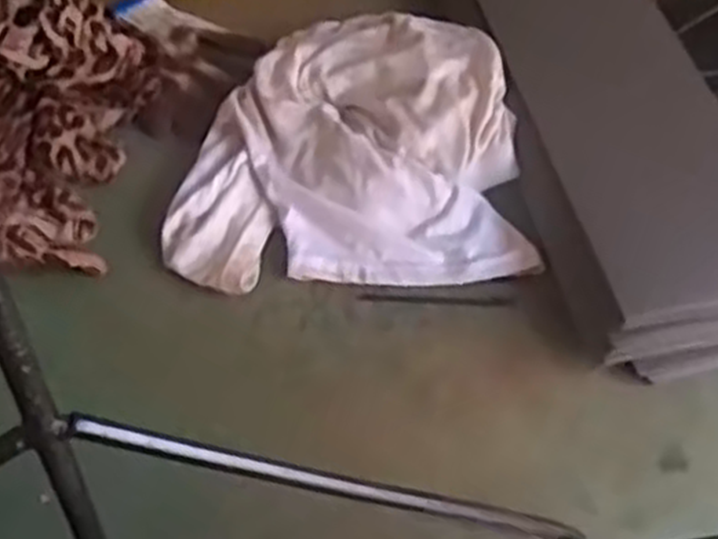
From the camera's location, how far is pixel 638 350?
0.616m

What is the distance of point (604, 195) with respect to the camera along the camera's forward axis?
790 millimetres

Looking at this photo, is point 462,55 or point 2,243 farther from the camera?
point 462,55

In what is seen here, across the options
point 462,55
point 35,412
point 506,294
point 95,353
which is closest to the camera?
point 35,412

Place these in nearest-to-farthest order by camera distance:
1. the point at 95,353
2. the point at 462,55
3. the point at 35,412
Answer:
the point at 35,412 → the point at 95,353 → the point at 462,55

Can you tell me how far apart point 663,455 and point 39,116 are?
1.611 ft

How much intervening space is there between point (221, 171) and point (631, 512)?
358 millimetres

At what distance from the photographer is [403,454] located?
1.938 ft

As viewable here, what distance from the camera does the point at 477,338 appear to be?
640mm

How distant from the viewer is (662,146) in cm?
77.8

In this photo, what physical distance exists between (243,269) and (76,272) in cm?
11.1

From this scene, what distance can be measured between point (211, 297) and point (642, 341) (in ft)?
0.916

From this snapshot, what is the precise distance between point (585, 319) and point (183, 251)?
27.0 centimetres

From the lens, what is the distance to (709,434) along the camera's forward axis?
1.965ft

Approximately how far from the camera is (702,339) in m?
0.611

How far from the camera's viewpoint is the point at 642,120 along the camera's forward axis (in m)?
0.782

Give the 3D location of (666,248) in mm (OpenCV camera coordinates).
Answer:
(243, -16, 776)

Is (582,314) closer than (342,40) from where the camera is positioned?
Yes

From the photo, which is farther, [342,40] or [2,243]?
[342,40]

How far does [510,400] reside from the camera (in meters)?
0.612

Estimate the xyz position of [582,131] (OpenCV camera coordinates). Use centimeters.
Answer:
(18.0, -11.1, 79.3)

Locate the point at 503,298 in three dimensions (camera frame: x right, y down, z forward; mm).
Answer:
(98, 20, 667)

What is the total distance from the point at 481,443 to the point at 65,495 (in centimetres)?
31.8
